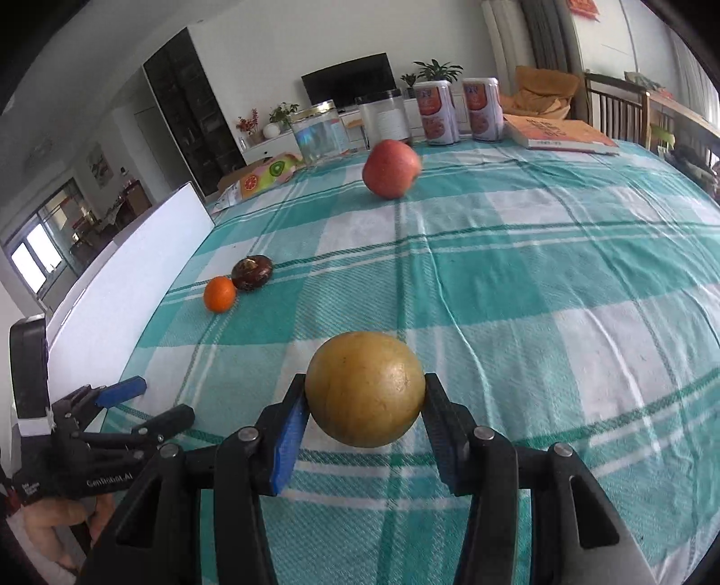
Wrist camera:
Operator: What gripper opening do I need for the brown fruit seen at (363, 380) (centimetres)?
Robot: 4.6 centimetres.
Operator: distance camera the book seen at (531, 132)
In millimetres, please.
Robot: 327 millimetres.
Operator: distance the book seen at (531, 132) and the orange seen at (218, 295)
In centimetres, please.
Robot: 50.4 centimetres.
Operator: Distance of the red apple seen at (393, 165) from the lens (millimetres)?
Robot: 259 millimetres.
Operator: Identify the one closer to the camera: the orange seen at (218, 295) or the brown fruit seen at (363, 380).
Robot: The brown fruit.
